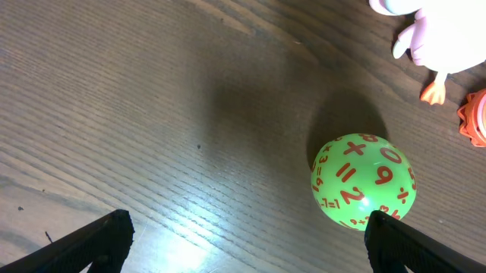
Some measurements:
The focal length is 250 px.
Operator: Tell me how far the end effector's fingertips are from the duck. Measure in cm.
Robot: 19.1
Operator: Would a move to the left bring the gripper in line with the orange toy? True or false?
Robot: false
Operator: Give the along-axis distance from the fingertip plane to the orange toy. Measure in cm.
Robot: 11.0
